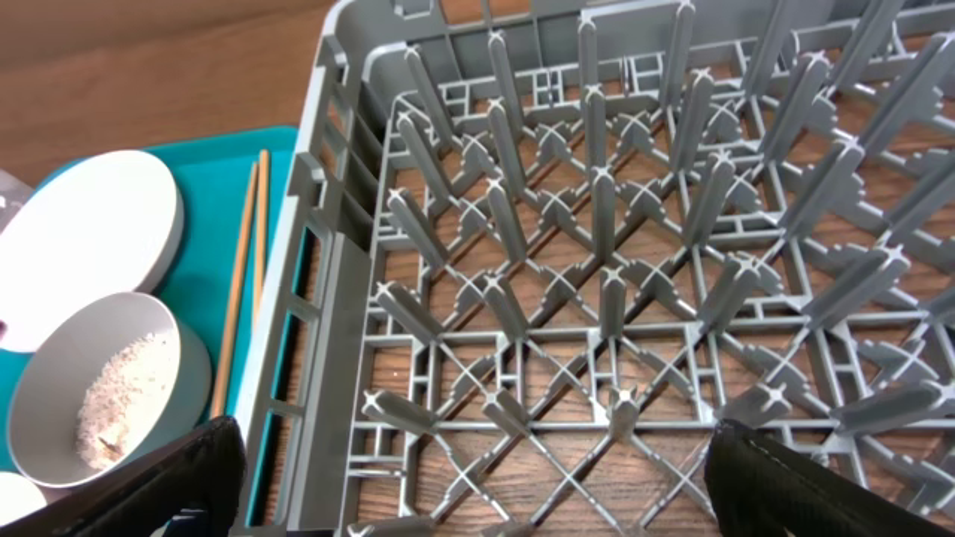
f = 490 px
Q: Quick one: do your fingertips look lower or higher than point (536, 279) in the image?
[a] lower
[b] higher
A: a
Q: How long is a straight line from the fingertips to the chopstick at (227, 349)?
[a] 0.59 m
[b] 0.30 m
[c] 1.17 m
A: b
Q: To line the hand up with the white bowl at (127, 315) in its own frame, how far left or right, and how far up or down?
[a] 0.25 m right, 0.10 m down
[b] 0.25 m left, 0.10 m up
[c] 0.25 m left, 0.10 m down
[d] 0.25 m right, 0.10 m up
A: c
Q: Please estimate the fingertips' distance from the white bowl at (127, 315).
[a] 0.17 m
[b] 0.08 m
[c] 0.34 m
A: c
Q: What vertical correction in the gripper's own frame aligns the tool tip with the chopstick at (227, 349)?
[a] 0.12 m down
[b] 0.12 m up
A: a
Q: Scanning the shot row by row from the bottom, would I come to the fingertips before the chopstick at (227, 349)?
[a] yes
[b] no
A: a
